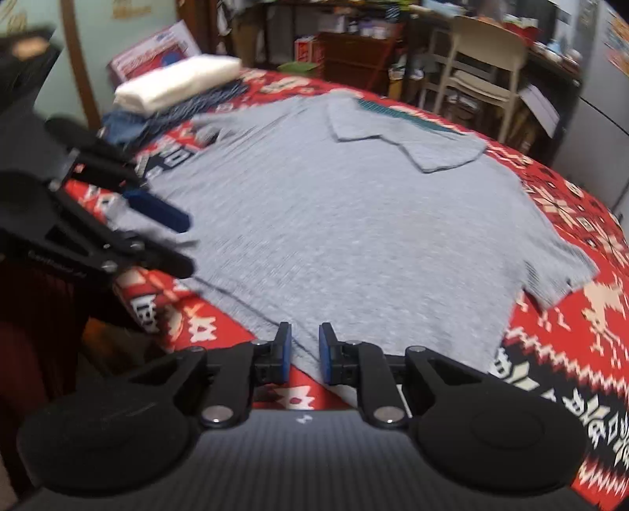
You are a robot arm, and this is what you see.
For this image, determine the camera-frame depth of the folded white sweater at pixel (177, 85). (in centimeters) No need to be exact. 37 cm
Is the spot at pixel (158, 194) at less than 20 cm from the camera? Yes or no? No
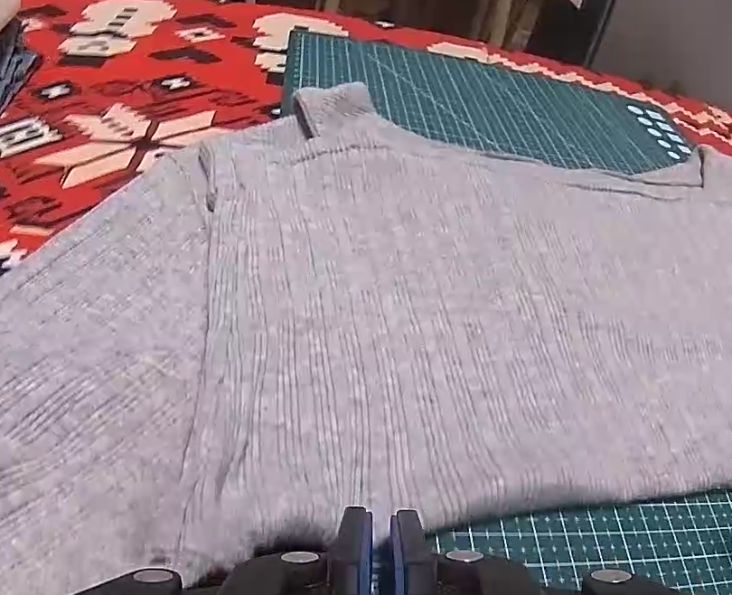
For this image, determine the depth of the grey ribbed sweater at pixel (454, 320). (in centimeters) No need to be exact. 23 cm
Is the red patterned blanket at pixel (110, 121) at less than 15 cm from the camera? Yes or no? No
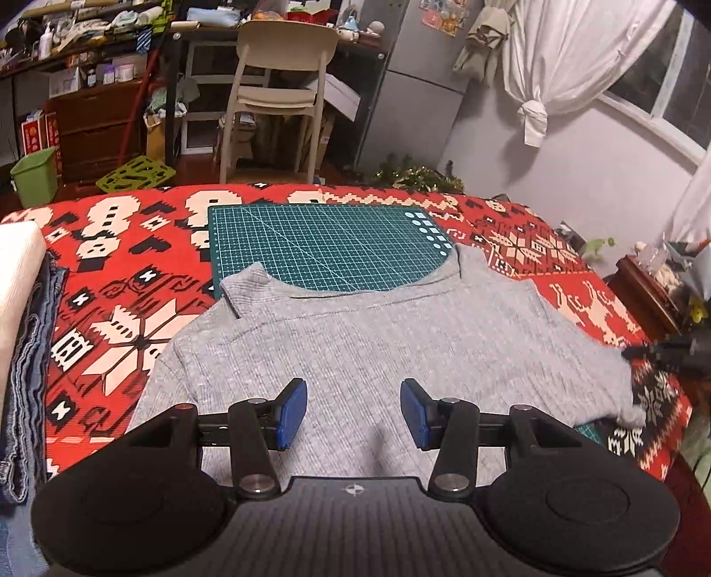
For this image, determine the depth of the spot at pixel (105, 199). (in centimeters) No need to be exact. 31 cm
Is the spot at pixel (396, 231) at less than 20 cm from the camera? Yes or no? No
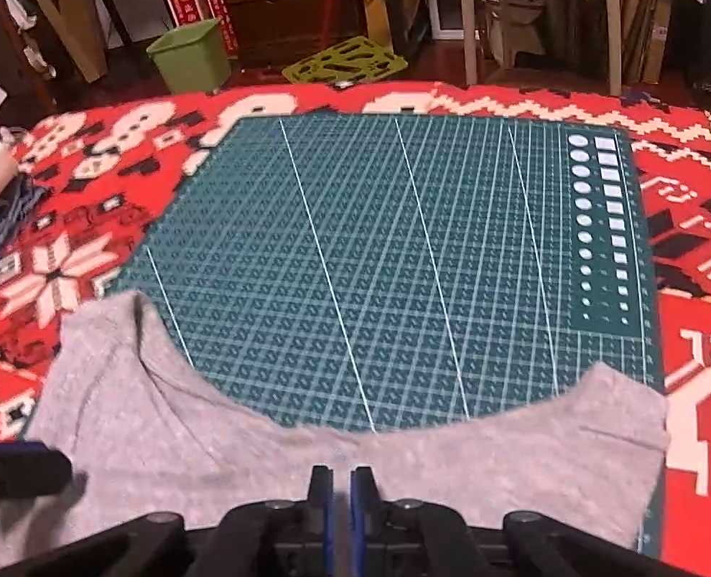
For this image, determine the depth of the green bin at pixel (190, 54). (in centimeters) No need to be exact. 160 cm
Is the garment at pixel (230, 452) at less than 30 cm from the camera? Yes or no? Yes
